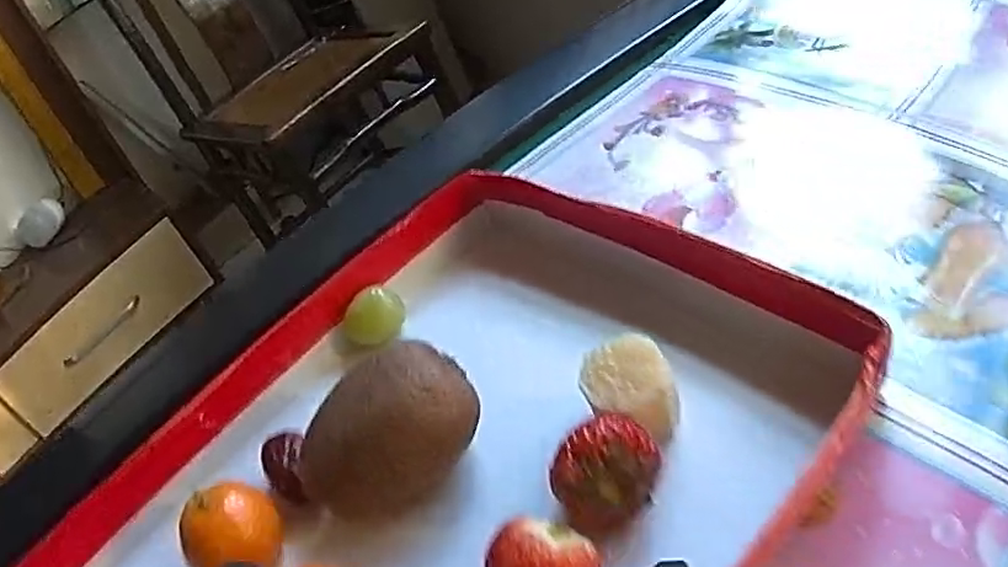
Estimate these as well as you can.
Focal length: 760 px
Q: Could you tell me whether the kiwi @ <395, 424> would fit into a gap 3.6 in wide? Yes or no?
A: yes
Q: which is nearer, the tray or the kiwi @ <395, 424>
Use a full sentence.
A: From the camera's viewpoint, the closer of the tray and the kiwi @ <395, 424> is the kiwi.
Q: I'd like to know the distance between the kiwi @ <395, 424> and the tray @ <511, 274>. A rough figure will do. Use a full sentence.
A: The real-world distance between the kiwi @ <395, 424> and the tray @ <511, 274> is approximately 4 in.
